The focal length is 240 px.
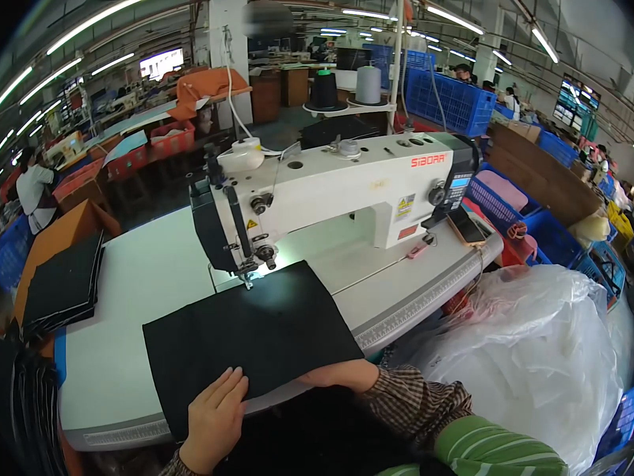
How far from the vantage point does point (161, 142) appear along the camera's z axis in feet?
4.718

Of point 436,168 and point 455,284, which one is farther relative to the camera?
point 455,284

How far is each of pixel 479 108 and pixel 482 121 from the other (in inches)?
6.73

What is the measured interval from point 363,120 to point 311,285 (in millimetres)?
1197

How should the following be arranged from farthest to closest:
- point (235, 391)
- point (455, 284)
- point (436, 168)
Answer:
1. point (455, 284)
2. point (436, 168)
3. point (235, 391)

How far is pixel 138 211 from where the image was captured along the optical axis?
153.8 cm

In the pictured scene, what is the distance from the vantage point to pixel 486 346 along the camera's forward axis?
47.4cm

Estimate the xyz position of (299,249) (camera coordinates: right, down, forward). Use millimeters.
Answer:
(-38, 24, 525)

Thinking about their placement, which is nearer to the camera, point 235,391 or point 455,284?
point 235,391

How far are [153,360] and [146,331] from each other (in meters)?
0.065

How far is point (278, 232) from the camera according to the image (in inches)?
12.88

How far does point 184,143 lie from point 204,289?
1.645m

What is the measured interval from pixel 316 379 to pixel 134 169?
6.797 ft

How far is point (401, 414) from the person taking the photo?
26.1 cm

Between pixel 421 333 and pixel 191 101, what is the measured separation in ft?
7.457

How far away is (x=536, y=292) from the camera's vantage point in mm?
454

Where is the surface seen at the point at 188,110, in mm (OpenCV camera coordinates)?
(-1107, -1084, 1654)

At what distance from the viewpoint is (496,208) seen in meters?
1.395

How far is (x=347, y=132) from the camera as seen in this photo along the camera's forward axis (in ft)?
4.858

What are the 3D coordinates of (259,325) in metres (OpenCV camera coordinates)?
(-0.087, 0.131, 0.341)

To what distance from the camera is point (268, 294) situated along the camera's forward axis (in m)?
0.405

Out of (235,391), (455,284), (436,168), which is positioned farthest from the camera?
(455,284)
